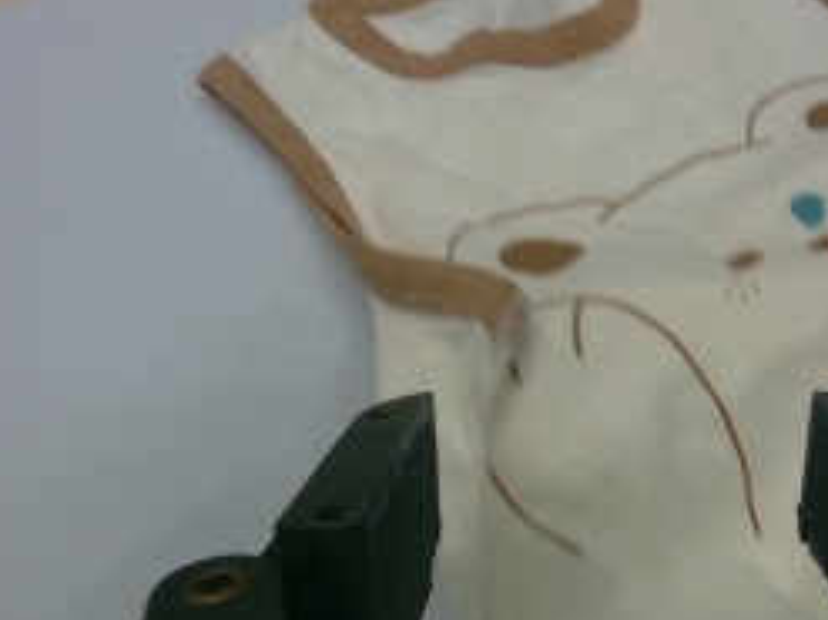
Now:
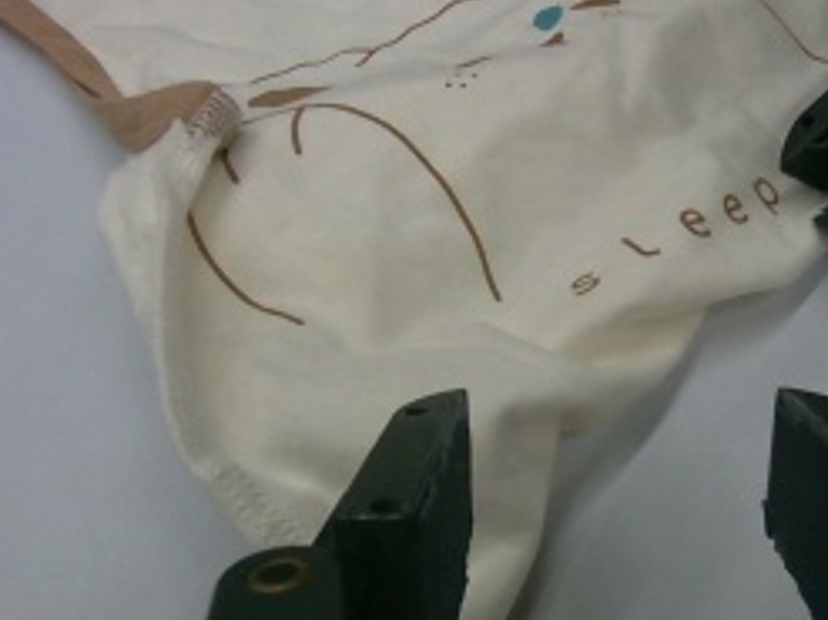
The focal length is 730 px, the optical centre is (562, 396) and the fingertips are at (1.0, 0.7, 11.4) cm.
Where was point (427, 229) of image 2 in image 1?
[698, 452]
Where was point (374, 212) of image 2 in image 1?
[649, 431]
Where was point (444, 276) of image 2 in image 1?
[711, 505]
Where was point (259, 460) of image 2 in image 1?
out of view
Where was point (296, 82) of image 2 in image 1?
[537, 230]
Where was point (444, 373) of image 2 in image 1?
[704, 616]
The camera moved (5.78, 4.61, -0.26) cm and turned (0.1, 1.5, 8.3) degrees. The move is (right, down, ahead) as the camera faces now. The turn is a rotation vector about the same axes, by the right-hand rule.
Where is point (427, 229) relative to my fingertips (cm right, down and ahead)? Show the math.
Same point in image 1: (698, 452)
Lens distortion: small
Corrected for the turn = (698, 452) rotated by (-0.1, -1.5, -8.3) degrees = (685, 434)
Disparity in x = 685 − 427 = 258 px
Pixels from centre = 685 − 562 = 123 px
Depth = (focal length × move right − pixels from centre × move ahead) ÷ disparity = (730 × 5.78 − 123 × (-0.26)) ÷ 258 = (4219.4 − (-31.98)) ÷ 258 = 4251.38 ÷ 258 = 16.5 cm
Right of the camera = (x − centre x) × depth ÷ focal length = (427 − 562) × 16.5 ÷ 730 = -3.1 cm
Down from the camera = (y − centre y) × depth ÷ focal length = (229 − 396) × 16.5 ÷ 730 = -3.8 cm
From the fingertips = (right, down, depth) − fingertips = (-3.1, -3.8, 16.5) − (1.0, 0.7, 11.4) = (-4.1, -4.5, 5.1) cm
Between the fingers? no
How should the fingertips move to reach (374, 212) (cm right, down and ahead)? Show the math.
Same point in image 1: (649, 431)
Lens distortion: small
Corrected for the turn = (649, 431) rotated by (-0.1, -1.5, -8.3) degrees = (634, 421)
Disparity in x = 634 − 374 = 260 px
Pixels from centre = 634 − 562 = 72 px
Depth = (focal length × move right − pixels from centre × move ahead) ÷ disparity = (730 × 5.78 − 72 × (-0.26)) ÷ 260 = (4219.4 − (-18.72)) ÷ 260 = 4238.12 ÷ 260 = 16.3 cm
Right of the camera = (x − centre x) × depth ÷ focal length = (374 − 562) × 16.3 ÷ 730 = -4.2 cm
Down from the camera = (y − centre y) × depth ÷ focal length = (212 − 396) × 16.3 ÷ 730 = -4.1 cm
From the fingertips = (right, down, depth) − fingertips = (-4.2, -4.1, 16.3) − (1.0, 0.7, 11.4) = (-5.2, -4.8, 4.9) cm
Between the fingers? no
